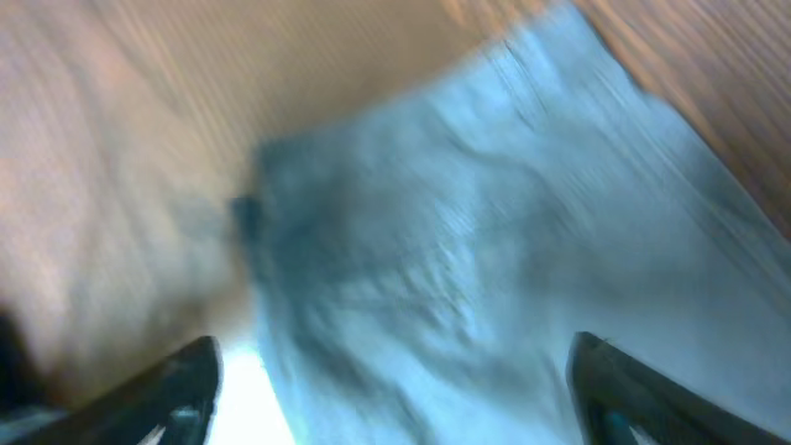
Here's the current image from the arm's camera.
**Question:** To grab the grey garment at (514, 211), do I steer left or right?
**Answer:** Right

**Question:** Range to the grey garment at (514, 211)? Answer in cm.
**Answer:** 22.7 cm

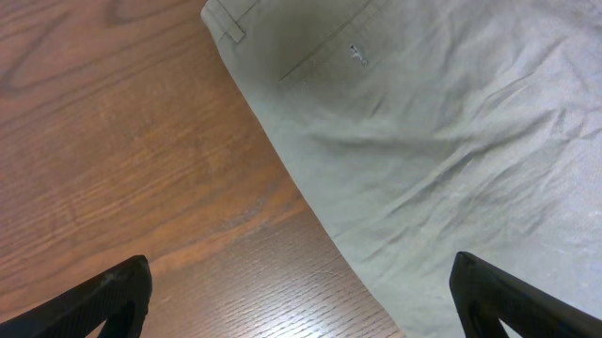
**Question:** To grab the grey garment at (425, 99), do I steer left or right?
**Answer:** Right

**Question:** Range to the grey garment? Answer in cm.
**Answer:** 25.1 cm

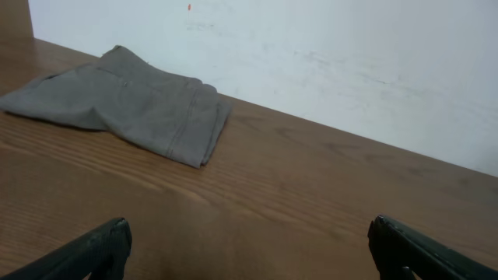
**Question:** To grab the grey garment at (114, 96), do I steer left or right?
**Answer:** Left

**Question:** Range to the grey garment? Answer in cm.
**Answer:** 40.0 cm

